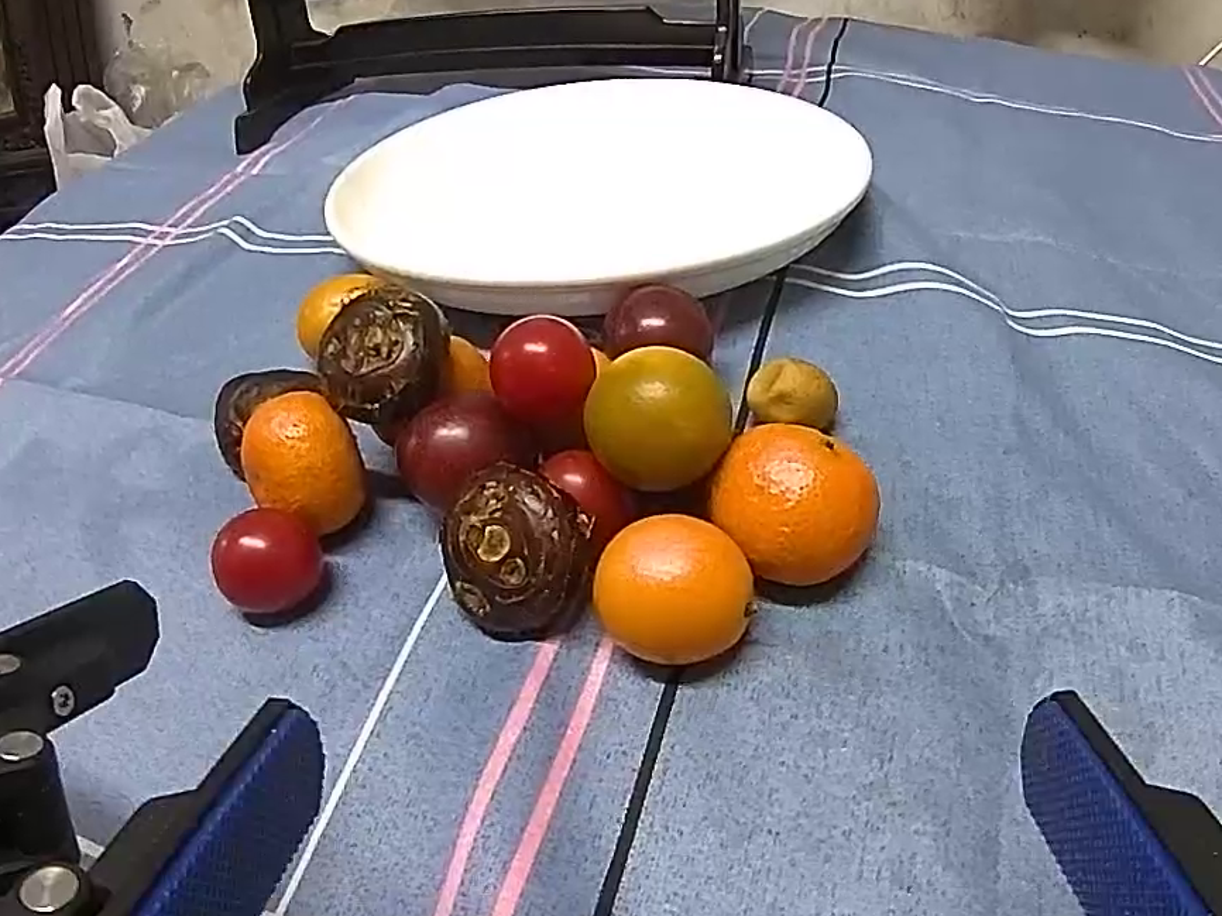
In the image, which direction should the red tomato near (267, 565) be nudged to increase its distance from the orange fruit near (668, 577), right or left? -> left
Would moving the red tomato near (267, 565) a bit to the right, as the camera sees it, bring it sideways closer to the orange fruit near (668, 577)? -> yes
